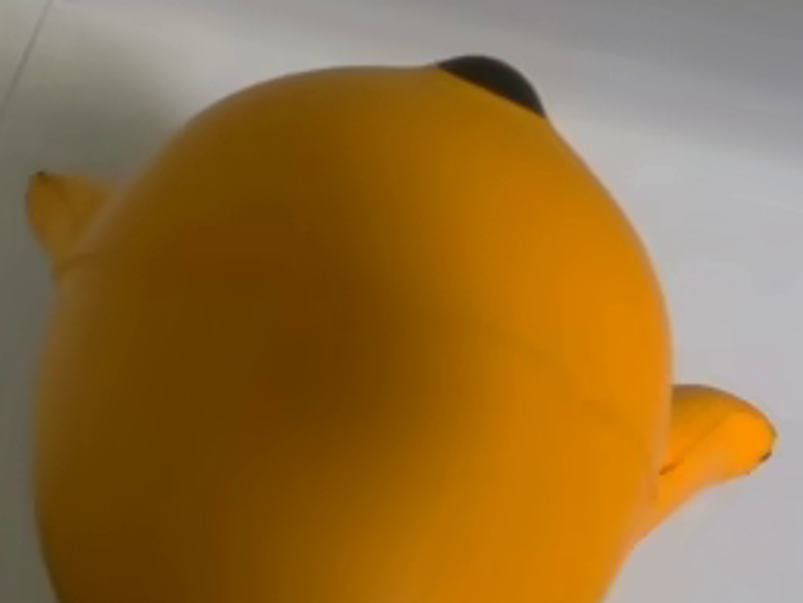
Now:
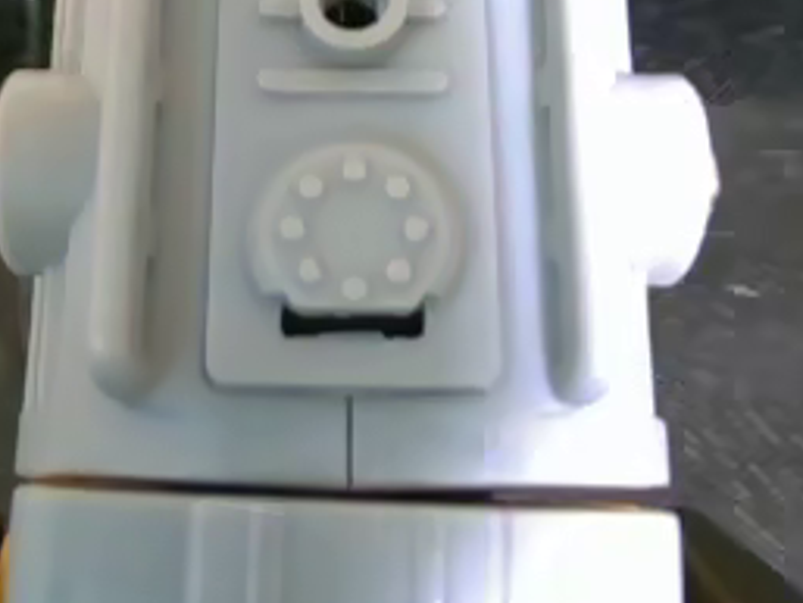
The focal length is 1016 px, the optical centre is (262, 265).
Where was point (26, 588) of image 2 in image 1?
moved
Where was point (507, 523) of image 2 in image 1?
moved
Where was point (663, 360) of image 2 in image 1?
out of view
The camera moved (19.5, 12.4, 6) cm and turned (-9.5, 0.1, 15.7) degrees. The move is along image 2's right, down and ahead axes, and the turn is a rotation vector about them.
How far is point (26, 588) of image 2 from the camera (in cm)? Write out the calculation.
Same point in image 1: it moved, so can't triangulate
Estimated depth ≈ 7.2 cm
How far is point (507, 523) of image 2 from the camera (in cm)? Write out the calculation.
Same point in image 1: it moved, so can't triangulate
Estimated depth ≈ 7.0 cm
